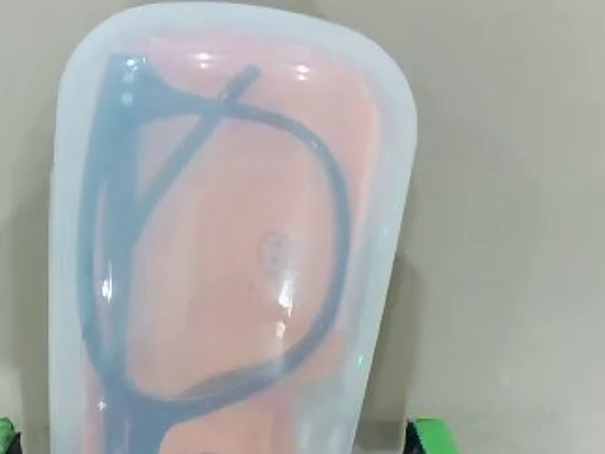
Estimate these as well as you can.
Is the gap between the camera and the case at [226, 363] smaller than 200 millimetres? Yes
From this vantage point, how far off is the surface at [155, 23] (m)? 0.121
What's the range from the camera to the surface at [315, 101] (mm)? 116
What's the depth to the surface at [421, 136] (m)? 0.138
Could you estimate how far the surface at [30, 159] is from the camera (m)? 0.131
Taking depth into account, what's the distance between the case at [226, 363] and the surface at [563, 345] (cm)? 8.6
